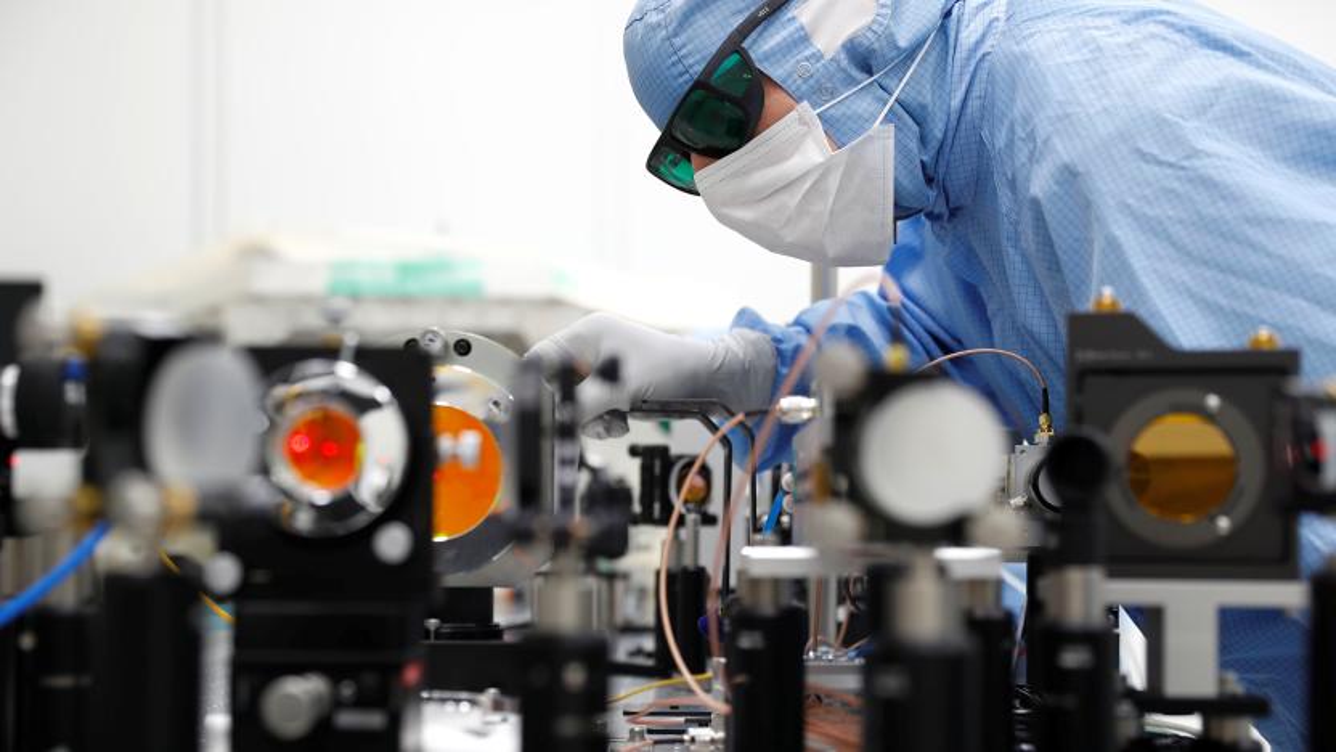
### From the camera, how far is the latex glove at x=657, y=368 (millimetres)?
1344mm

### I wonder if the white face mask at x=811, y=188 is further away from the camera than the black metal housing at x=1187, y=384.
yes

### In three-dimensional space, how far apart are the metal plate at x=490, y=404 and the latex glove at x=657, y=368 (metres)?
0.296m

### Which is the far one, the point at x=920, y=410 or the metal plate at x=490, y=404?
the metal plate at x=490, y=404

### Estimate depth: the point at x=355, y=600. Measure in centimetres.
75.7cm

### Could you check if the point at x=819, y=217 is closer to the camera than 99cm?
no

